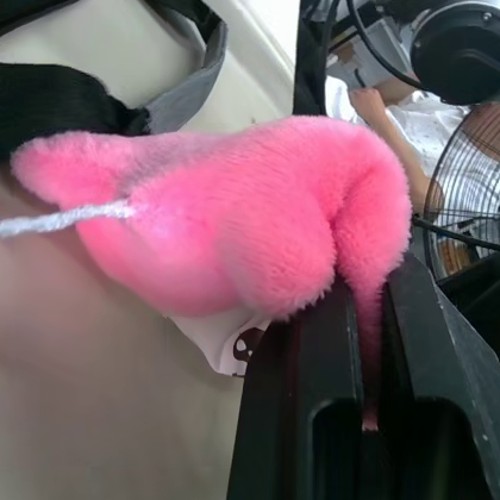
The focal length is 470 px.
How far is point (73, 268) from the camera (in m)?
0.10
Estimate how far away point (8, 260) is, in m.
0.09
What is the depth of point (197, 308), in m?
0.08
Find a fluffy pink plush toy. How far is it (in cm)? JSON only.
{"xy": [249, 218], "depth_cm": 6.9}
